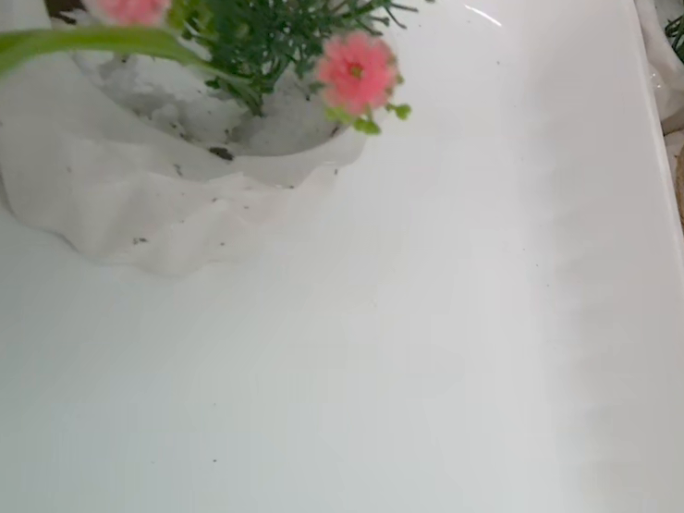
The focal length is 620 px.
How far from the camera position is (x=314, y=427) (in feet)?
0.764

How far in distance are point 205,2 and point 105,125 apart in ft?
0.136

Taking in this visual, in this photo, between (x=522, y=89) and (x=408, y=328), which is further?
(x=522, y=89)

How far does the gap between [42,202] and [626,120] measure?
7.97 inches

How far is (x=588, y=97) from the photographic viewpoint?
0.267 meters

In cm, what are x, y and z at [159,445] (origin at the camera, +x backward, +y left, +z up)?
(-21.5, 4.7, -5.0)

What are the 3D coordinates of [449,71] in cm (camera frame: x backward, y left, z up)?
(-28.2, -4.8, 7.9)

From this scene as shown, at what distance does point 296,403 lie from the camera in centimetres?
23.2

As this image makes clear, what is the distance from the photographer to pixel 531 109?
292 mm

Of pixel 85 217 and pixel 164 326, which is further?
pixel 164 326

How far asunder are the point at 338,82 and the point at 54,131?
88mm

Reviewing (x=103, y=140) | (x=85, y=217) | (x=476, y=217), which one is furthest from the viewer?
(x=476, y=217)

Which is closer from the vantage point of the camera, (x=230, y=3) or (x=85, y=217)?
(x=230, y=3)

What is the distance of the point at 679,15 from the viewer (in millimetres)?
278

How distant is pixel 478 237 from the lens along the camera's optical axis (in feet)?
0.897

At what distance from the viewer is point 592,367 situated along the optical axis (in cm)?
26.9

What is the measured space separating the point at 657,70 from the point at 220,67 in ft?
0.652

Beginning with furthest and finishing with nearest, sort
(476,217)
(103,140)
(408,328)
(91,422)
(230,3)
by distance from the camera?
(476,217), (408,328), (91,422), (103,140), (230,3)

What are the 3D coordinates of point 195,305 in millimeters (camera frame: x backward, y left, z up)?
(-225, 41, -14)

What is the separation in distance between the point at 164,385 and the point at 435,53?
16.2 centimetres

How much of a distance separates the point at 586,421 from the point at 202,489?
0.154m

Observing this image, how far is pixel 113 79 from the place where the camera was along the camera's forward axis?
15.7cm

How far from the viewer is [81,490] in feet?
0.674
